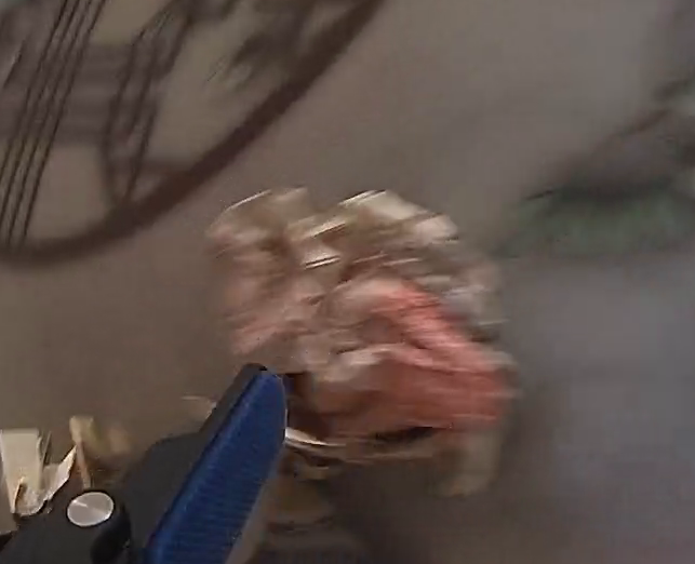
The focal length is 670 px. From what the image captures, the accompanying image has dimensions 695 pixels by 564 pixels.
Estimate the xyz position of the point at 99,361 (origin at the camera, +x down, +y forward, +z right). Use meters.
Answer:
(0.035, 0.267, -0.106)

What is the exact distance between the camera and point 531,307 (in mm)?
188

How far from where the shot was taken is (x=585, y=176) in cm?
18.7

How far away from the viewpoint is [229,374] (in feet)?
0.77

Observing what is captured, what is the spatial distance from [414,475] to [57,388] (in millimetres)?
172

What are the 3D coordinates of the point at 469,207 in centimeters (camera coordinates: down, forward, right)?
(-2.3, 20.3, 3.8)

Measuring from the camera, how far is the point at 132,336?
0.26 m

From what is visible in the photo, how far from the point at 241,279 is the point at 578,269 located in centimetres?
9.4

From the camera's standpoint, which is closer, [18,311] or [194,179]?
[194,179]

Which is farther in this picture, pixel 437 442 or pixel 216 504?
pixel 437 442

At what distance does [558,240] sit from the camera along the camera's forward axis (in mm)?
188

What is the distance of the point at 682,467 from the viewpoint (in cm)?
15.9

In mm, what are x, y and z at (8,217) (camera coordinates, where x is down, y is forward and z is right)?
(-28, 325, -185)

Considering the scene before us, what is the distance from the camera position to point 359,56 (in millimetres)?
236

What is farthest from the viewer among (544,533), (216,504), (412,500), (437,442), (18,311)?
(18,311)

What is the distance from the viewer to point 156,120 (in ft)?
0.92

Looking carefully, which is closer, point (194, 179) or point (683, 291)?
point (683, 291)

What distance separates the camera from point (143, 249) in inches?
10.51

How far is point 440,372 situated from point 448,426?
0.043 ft

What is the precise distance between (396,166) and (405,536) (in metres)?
0.12

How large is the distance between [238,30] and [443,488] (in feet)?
0.66

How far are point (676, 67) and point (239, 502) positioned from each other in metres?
0.17

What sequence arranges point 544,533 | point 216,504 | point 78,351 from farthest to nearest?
1. point 78,351
2. point 544,533
3. point 216,504
